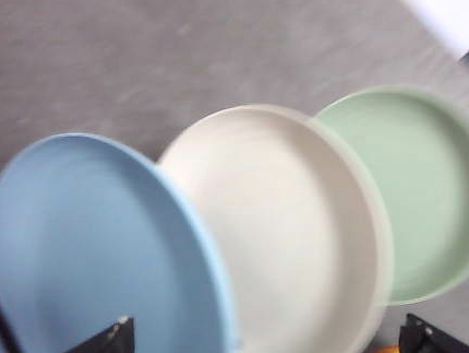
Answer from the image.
The arm's lateral step to align the jaws with the plate at pixel [89, 242] is 10.7 cm left.
The forward offset of the plate at pixel [89, 242] from the gripper's fingertips along the tool axis is 16.0 cm.
